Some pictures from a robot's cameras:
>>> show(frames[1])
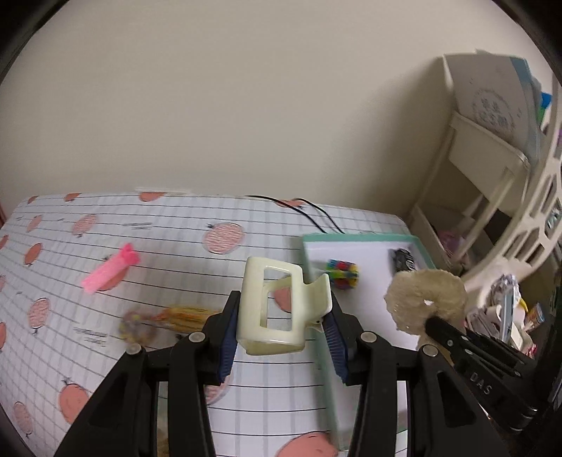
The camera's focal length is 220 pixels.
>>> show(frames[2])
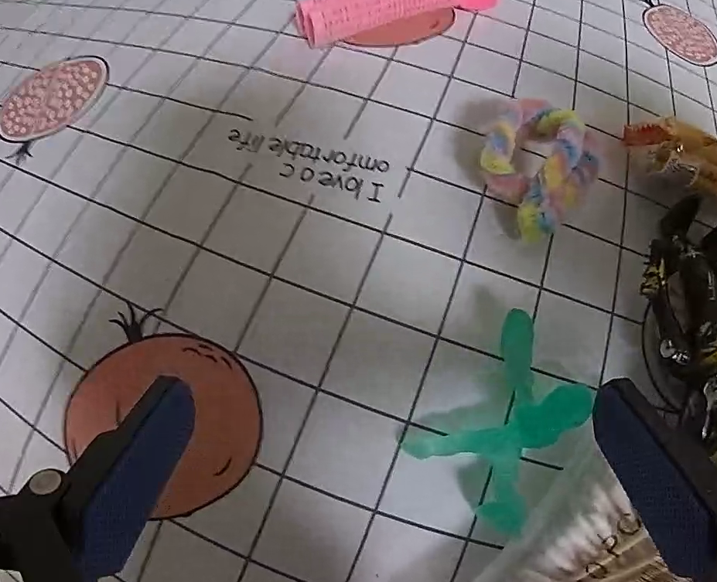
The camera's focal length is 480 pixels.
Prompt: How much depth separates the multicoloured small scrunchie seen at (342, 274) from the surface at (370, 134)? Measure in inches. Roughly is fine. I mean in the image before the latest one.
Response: 4 in

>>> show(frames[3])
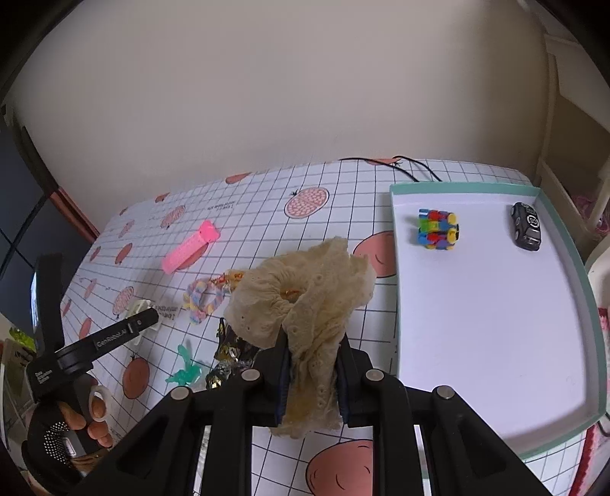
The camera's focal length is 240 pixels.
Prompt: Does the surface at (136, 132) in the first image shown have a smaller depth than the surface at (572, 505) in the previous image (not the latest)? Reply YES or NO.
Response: NO

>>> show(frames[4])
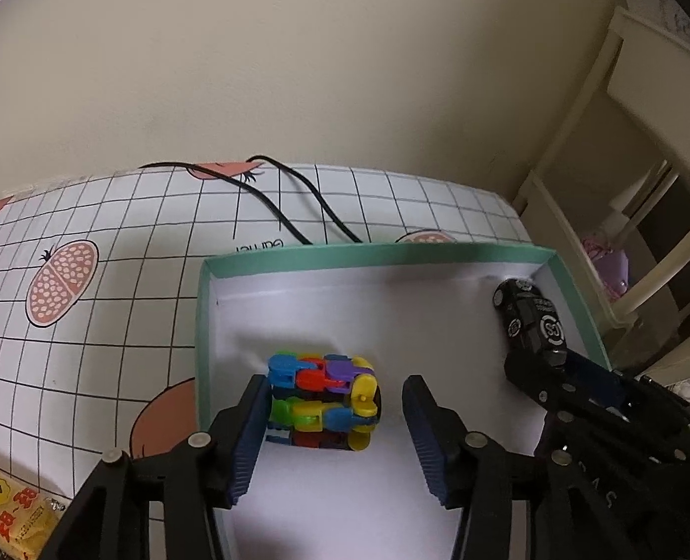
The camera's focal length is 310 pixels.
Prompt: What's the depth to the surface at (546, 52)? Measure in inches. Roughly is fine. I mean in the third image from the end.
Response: 8 in

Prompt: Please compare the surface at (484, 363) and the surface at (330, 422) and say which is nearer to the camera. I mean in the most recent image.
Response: the surface at (330, 422)

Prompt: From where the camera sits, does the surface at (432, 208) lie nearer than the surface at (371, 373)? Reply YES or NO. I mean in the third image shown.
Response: NO

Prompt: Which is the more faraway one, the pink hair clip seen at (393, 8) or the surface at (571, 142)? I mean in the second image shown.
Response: the pink hair clip seen at (393, 8)

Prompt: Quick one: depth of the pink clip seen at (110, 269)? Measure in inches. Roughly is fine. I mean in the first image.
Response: 9 in

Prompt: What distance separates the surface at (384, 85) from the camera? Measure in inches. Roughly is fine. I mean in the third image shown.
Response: 11 in

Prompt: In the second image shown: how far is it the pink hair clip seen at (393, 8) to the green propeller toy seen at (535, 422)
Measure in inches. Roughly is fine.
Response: 7 in

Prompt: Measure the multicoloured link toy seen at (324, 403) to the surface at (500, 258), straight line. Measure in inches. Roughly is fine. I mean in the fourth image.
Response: 6 in

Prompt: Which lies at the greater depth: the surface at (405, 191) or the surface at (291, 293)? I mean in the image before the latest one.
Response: the surface at (405, 191)

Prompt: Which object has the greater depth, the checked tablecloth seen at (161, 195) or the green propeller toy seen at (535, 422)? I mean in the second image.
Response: the checked tablecloth

